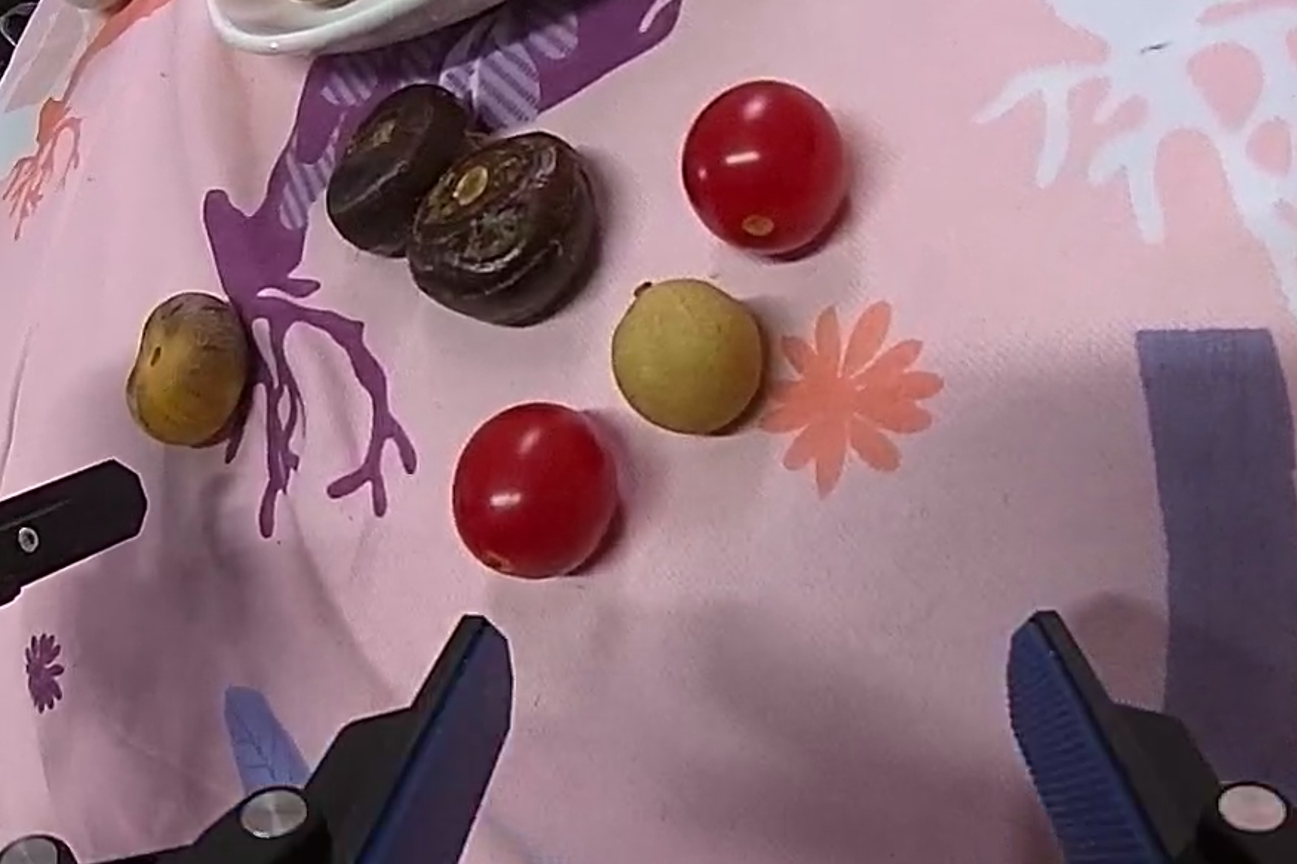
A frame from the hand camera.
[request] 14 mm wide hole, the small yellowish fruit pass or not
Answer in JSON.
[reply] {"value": false}
